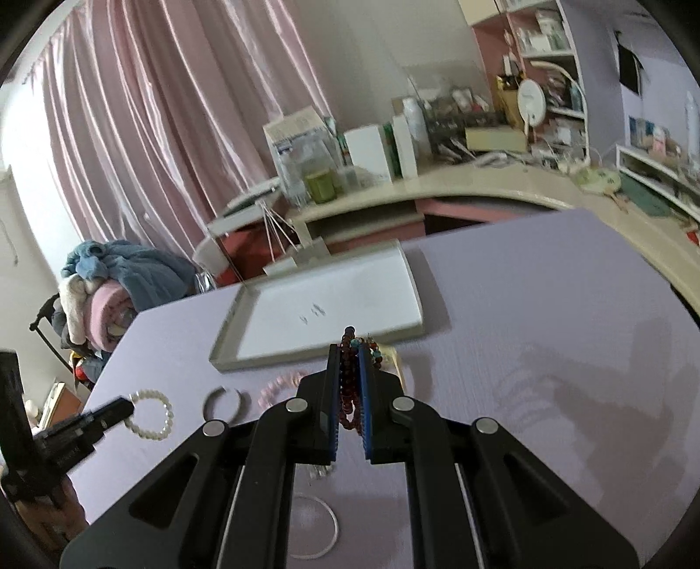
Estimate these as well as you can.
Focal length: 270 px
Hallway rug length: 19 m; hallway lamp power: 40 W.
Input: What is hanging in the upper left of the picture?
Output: Pink curtains
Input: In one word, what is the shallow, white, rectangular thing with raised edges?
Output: Tray
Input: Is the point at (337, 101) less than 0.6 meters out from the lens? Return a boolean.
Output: False
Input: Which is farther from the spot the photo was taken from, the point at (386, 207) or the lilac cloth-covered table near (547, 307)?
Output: The point at (386, 207).
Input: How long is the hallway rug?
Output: The hallway rug is 19 m long.
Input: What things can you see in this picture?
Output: There are curtains, a cluttered desk, a pile of clothes or fabric, a shallow white tray, several bracelets and black gripper jaws.
